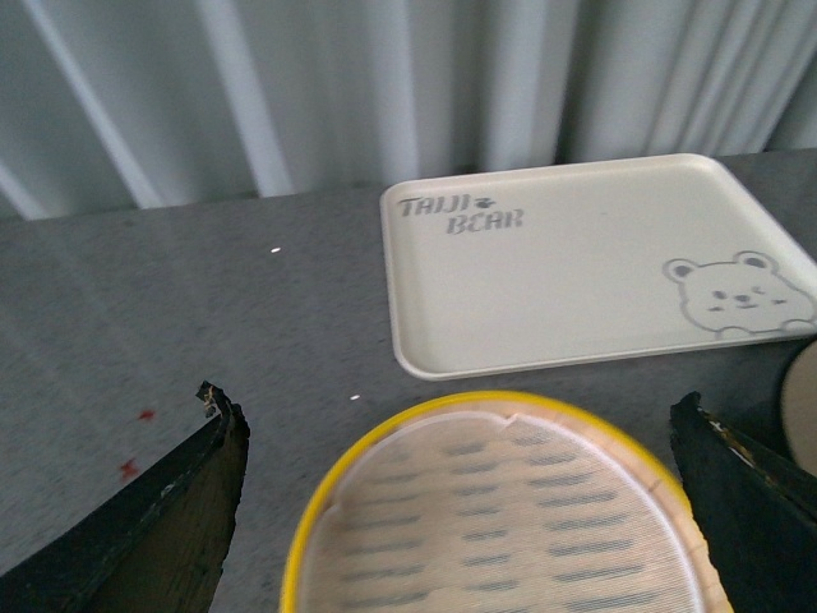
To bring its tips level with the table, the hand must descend 24.6 cm.
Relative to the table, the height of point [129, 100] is 13.5 cm.
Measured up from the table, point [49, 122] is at 11.6 cm.
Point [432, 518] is 2.8 cm above the table.
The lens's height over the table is 33.4 cm.
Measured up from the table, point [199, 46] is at 17.6 cm.
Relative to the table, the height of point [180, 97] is 12.6 cm.
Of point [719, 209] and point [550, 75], point [719, 209] is lower.
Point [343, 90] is 11.5 cm above the table.
